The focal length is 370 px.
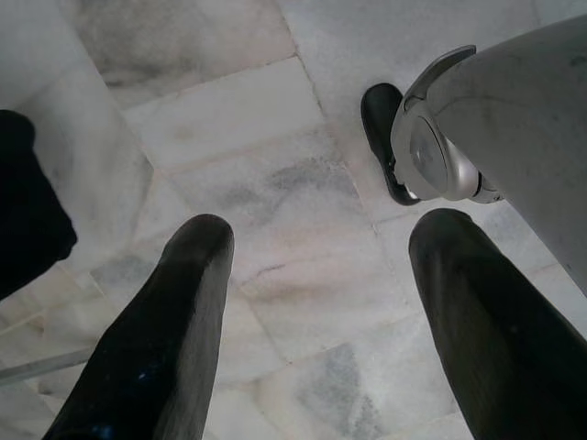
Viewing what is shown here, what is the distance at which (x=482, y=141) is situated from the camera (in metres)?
0.171

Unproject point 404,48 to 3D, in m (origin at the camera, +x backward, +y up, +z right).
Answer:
(-0.540, 0.263, 0.164)

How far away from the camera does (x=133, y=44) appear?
545 millimetres

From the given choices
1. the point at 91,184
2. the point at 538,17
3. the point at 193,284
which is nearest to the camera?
the point at 193,284

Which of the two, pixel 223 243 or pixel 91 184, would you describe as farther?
pixel 91 184

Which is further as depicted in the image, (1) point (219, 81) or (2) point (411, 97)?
(1) point (219, 81)

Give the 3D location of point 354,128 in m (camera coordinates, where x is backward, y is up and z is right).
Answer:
(-0.586, 0.153, 0.097)

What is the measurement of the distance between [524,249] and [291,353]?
18.60 inches

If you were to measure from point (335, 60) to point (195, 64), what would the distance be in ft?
0.697

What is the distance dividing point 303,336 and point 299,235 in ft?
0.692

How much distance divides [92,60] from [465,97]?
0.583m

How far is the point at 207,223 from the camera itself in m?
0.094

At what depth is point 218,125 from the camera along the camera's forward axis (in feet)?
1.911

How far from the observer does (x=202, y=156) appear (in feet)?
1.965

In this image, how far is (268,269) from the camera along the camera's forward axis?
668 millimetres

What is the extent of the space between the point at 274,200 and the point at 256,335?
27.8 centimetres

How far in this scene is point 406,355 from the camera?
714 millimetres

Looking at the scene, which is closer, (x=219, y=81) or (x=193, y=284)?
(x=193, y=284)

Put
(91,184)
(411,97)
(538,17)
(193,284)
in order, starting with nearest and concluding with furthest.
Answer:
(193,284) → (411,97) → (538,17) → (91,184)

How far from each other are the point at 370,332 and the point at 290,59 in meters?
0.506

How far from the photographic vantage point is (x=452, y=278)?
0.079m

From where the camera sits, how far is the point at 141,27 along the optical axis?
53.6cm

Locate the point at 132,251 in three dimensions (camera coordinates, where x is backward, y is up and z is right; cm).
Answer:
(-65.3, -5.0, -29.1)
